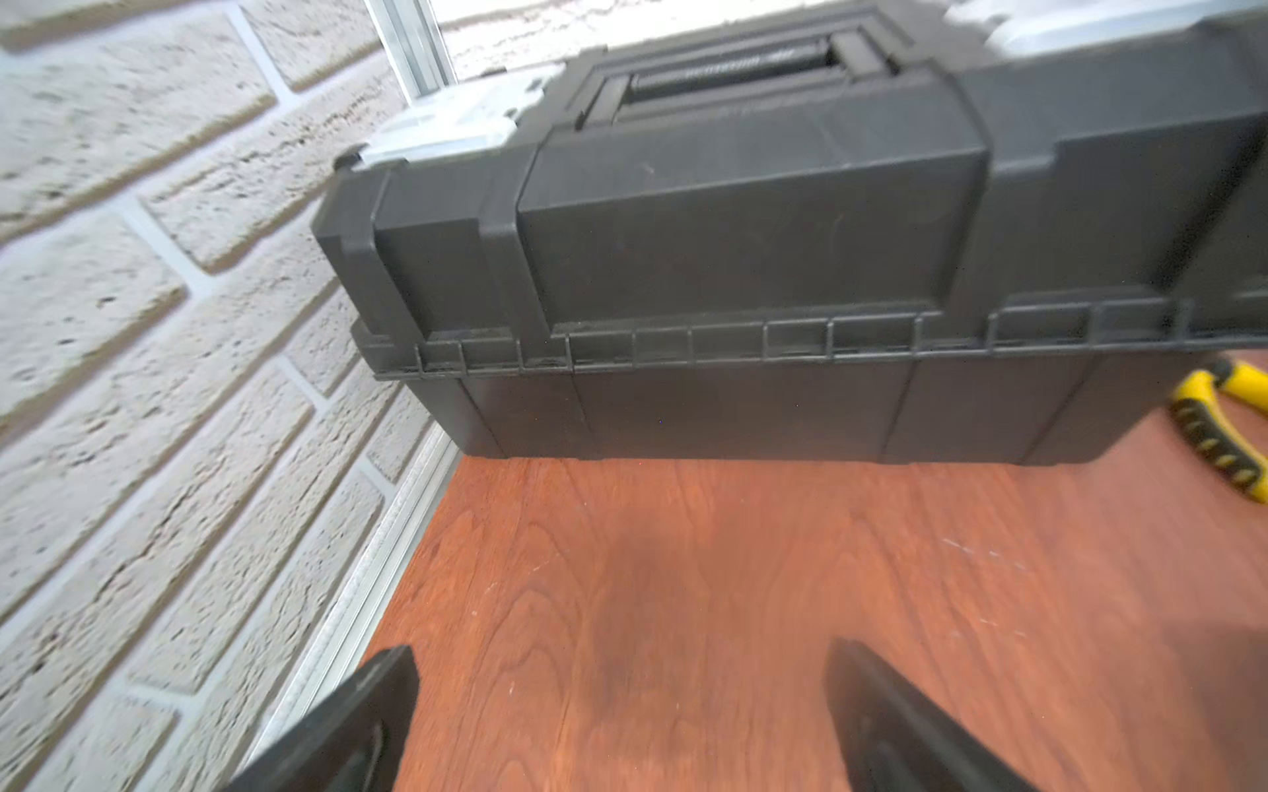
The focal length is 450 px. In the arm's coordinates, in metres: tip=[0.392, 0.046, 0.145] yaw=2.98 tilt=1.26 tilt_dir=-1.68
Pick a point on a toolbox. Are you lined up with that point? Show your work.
Toolbox: pixel (755, 241)
Spot straight below the gripper: (683, 772)
Error right in the picture ≈ 0.056 m
Error up in the picture ≈ 0.136 m
Picture right, in the arm's axes = (cos(yaw), sin(yaw)) = (cos(2.98), sin(2.98)) = (-0.987, 0.161)
Picture up, in the arm's axes = (-sin(yaw), cos(yaw)) = (-0.161, -0.987)
Move = error right × picture right + error up × picture up = 0.056 × (-0.987, 0.161) + 0.136 × (-0.161, -0.987) = (-0.077, -0.125) m
New position = tip + move = (0.392, 0.046) + (-0.077, -0.125) = (0.315, -0.079) m
Length of the move = √((-0.077)² + (-0.125)²) = 0.147 m
Lined up (within 0.02 m)? 0.147 ≥ 0.02, so no
